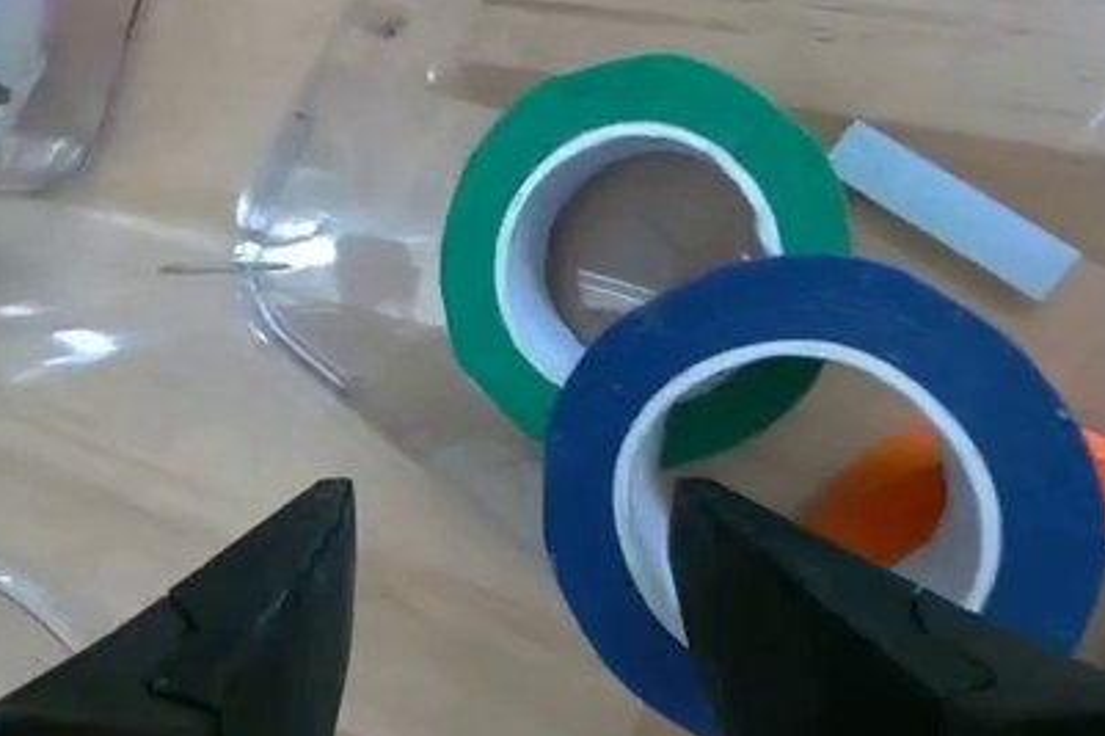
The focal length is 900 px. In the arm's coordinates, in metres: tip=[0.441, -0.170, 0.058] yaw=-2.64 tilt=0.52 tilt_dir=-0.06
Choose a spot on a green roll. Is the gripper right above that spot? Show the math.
Green roll: at (637, 277)
Going straight down, the gripper lands at: (550, 495)
Offset right in the picture ≈ -0.001 m
Offset up in the picture ≈ 0.028 m
Picture right, in the arm's axes = (cos(yaw), sin(yaw)) = (cos(-2.64), sin(-2.64)) = (-0.877, -0.481)
Picture up, in the arm's axes = (-sin(yaw), cos(yaw)) = (0.481, -0.877)
Move = offset right * picture right + offset up * picture up = -0.001 * (-0.877, -0.481) + 0.028 * (0.481, -0.877) = (0.014, -0.024) m
Goal = tip + move = (0.441, -0.170) + (0.014, -0.024) = (0.455, -0.194) m
Length of the move = sqrt(0.014^2 + (-0.024)^2) = 0.028 m
Lined up (within 0.02 m)? 0.028 >= 0.02, so no
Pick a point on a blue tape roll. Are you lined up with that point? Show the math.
Blue tape roll: at (817, 483)
Going straight down, the gripper lands at: (550, 495)
Offset right in the picture ≈ 0.030 m
Offset up in the picture ≈ -0.007 m
Picture right, in the arm's axes = (cos(yaw), sin(yaw)) = (cos(-2.64), sin(-2.64)) = (-0.877, -0.481)
Picture up, in the arm's axes = (-sin(yaw), cos(yaw)) = (0.481, -0.877)
Move = offset right * picture right + offset up * picture up = 0.030 * (-0.877, -0.481) + (-0.007) * (0.481, -0.877) = (-0.030, -0.008) m
Goal = tip + move = (0.441, -0.170) + (-0.030, -0.008) = (0.411, -0.178) m
Length of the move = sqrt((-0.030)^2 + (-0.008)^2) = 0.031 m
Lined up (within 0.02 m)? 0.031 >= 0.02, so no
